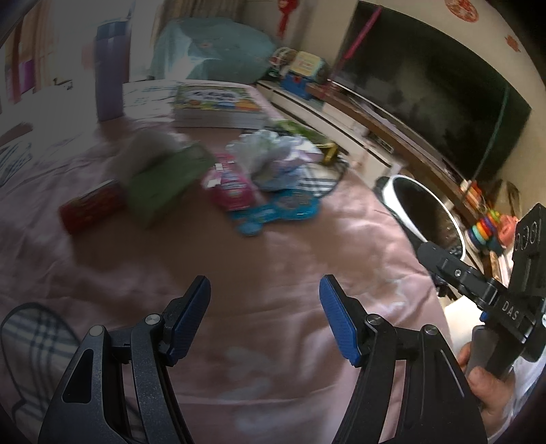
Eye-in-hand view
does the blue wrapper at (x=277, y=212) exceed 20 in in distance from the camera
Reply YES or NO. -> NO
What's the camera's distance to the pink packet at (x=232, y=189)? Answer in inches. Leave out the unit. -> 8.0
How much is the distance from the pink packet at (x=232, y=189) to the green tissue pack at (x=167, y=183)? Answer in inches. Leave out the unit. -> 2.7
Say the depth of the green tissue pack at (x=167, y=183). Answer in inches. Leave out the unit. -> 6.1
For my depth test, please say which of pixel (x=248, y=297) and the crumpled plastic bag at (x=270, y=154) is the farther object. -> crumpled plastic bag at (x=270, y=154)
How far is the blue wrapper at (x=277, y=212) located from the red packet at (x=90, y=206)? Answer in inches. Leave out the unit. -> 7.2
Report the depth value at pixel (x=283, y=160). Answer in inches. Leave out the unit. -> 7.8
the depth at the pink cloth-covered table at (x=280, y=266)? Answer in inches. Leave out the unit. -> 7.1
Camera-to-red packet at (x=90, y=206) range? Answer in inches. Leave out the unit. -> 5.7
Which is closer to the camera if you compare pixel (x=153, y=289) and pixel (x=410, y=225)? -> pixel (x=153, y=289)
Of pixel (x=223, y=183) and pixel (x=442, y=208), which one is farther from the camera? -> pixel (x=442, y=208)
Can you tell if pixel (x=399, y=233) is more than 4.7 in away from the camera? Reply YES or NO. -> YES
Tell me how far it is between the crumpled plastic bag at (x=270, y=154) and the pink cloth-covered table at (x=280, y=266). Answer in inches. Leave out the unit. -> 4.3
